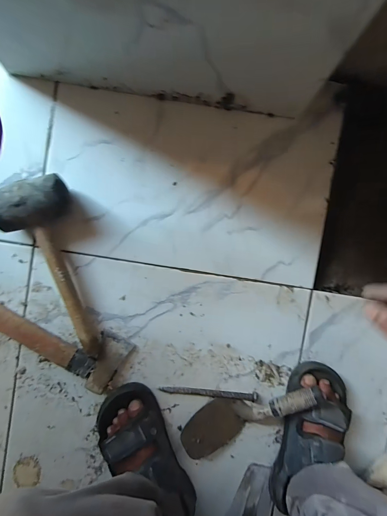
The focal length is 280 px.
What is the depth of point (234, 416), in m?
0.460
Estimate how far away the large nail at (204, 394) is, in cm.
50.5
